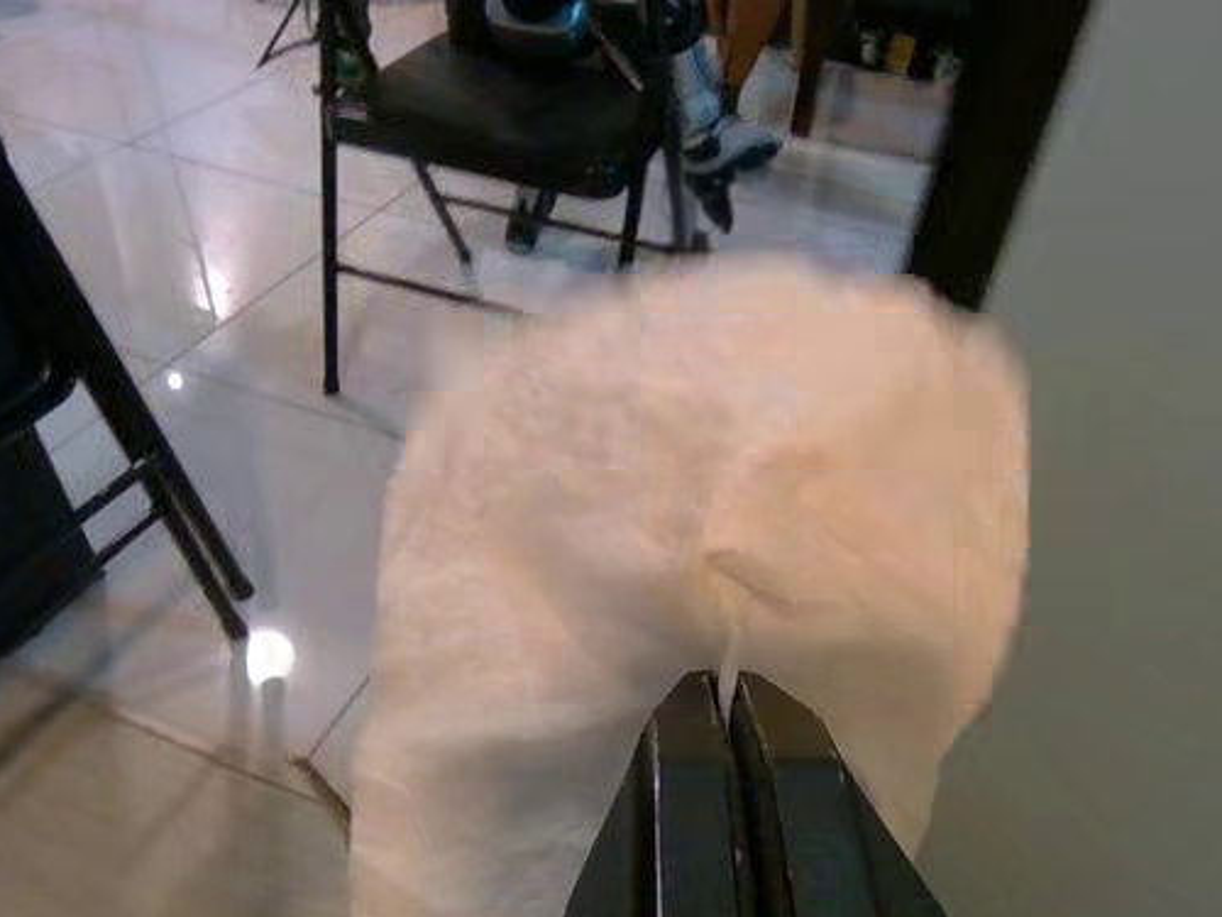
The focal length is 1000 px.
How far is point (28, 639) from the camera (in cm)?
103.4
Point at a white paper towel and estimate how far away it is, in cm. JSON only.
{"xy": [729, 465], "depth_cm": 11.0}
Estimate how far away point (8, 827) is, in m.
0.893
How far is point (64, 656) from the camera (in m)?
1.026
